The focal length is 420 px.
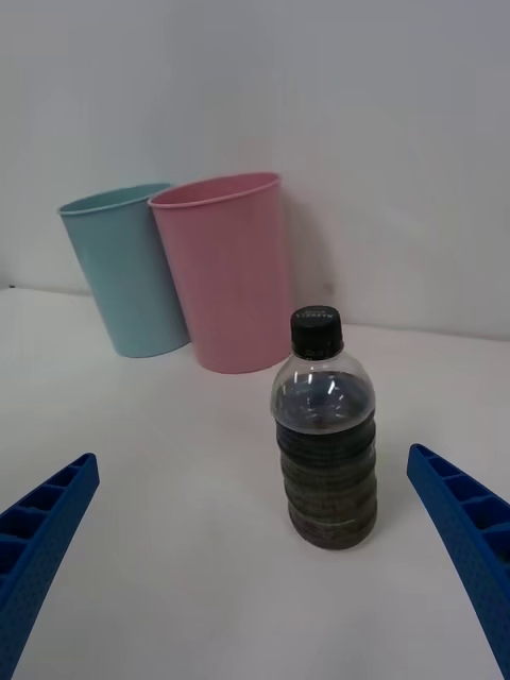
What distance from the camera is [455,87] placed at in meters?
0.415

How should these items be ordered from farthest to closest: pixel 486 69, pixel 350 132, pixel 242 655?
pixel 350 132 > pixel 486 69 > pixel 242 655

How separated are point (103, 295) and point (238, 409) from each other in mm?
260

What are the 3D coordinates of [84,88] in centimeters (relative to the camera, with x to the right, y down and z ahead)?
(-25.4, -39.0, 63.2)

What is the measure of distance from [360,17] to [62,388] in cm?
57.0

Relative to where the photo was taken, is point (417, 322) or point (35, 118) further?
point (35, 118)

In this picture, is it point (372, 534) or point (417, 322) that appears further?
point (417, 322)

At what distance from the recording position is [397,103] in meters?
0.444

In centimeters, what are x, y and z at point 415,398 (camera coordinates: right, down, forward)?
(17.5, 5.9, 44.0)

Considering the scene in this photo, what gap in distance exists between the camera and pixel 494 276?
0.485 metres

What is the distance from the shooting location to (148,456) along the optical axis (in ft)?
1.420

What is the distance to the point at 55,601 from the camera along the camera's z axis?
0.311 meters

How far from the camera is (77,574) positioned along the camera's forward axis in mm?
328

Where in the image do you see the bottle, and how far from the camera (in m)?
(327, 457), 0.263 m

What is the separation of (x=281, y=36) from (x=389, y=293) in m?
0.330

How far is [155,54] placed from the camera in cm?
54.7

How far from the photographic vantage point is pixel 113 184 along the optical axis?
0.701 meters

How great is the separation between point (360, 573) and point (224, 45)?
572mm
